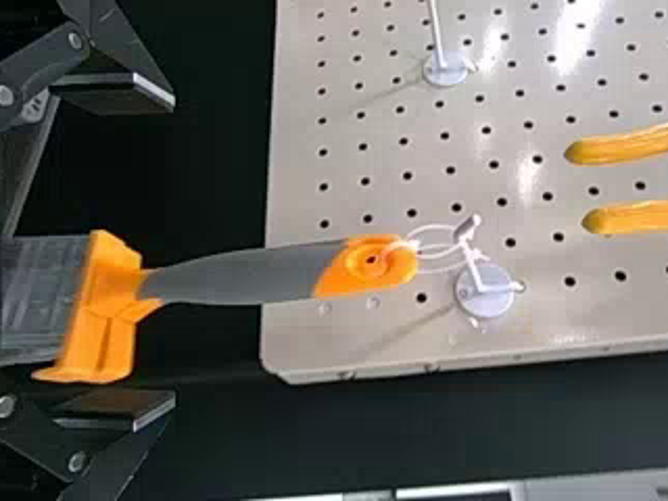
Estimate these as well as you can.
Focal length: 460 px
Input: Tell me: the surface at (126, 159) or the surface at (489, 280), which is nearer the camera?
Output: The surface at (489, 280).
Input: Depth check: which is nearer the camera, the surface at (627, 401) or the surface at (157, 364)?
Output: The surface at (627, 401).
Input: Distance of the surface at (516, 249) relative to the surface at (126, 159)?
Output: 31.1 cm.
